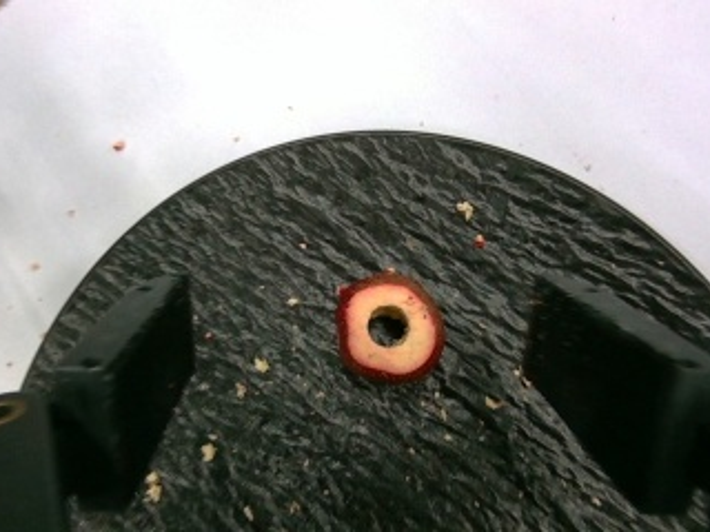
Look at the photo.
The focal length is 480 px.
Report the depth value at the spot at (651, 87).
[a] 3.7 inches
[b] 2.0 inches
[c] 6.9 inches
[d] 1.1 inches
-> [c] 6.9 inches
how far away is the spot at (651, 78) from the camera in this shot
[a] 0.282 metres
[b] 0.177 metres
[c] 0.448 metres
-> [b] 0.177 metres
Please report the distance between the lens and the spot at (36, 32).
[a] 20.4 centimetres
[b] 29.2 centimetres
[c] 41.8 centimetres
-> [a] 20.4 centimetres
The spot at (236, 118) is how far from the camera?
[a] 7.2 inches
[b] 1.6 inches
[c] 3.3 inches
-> [a] 7.2 inches
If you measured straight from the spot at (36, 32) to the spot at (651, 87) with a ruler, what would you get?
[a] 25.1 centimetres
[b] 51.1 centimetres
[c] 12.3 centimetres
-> [a] 25.1 centimetres
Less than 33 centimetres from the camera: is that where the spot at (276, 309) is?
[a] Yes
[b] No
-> [a] Yes
